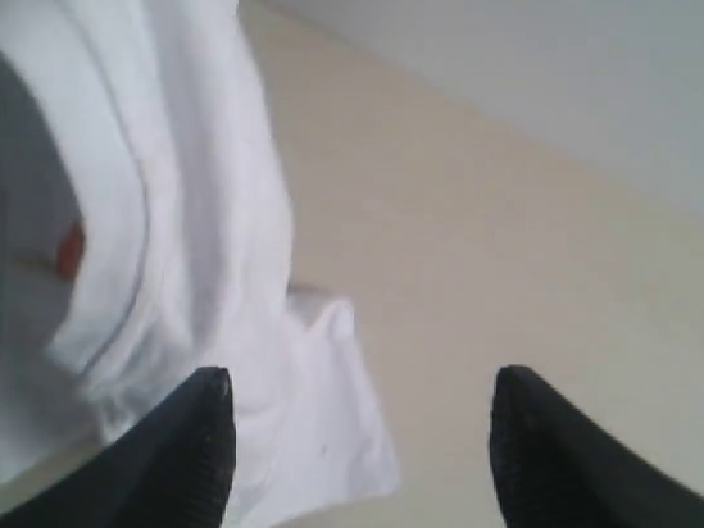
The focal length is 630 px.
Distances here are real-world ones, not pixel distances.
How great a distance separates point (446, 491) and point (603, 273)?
0.866 feet

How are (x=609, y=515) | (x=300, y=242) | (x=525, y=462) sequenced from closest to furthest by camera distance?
1. (x=609, y=515)
2. (x=525, y=462)
3. (x=300, y=242)

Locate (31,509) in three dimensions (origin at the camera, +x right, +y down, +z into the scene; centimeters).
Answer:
(-3.6, 2.8, 7.3)

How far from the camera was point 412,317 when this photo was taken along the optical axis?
1.787 ft

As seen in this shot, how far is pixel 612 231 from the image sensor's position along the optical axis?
635 millimetres

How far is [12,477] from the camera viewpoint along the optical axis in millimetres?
428

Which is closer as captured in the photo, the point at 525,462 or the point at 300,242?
the point at 525,462

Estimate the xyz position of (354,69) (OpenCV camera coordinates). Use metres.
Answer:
(0.003, -0.196, 0.631)

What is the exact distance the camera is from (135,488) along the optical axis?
7.8cm

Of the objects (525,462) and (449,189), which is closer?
(525,462)

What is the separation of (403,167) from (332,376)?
0.708ft

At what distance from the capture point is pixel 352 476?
48.0cm

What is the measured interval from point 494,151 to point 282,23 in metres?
0.250

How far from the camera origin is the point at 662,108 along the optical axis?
56.5cm

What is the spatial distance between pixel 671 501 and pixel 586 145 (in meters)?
0.619

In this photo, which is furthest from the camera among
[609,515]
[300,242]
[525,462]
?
[300,242]

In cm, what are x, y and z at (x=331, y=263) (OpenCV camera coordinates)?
(-1.8, -0.1, 54.3)

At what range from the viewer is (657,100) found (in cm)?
56.1

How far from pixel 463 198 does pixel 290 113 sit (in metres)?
0.184

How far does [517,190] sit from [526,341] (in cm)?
15.4

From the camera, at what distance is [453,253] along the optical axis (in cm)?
57.9

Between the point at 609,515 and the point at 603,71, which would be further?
the point at 603,71

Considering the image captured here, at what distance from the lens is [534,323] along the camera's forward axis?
22.57 inches
